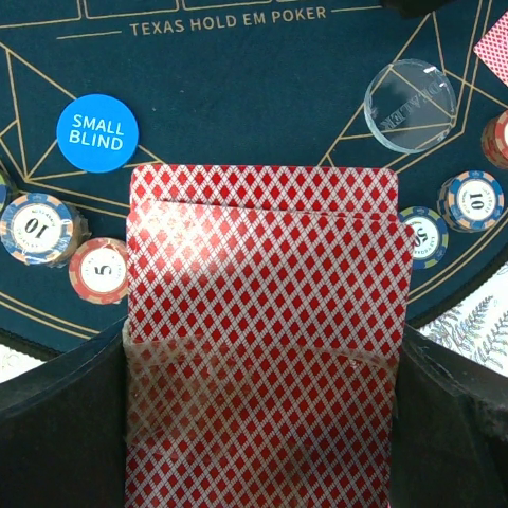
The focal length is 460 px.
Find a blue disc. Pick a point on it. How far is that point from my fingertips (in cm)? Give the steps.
Where the fingertips would meet: pixel (260, 315), depth: about 14.9 cm
Blue disc: pixel (97, 131), depth: about 28.8 cm
Ahead = object depth - fingertip depth = 28.8 - 14.9 = 13.9 cm
Right of the fingertips: about -10.3 cm
Down from the fingertips: about -9.9 cm
Total distance = sqrt(ahead^2 + right^2 + down^2) = sqrt(13.9^2 + (-10.3)^2 + (-9.9)^2) = 19.9 cm
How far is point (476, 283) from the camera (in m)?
0.321
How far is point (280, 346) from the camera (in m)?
0.106
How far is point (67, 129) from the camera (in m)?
0.286
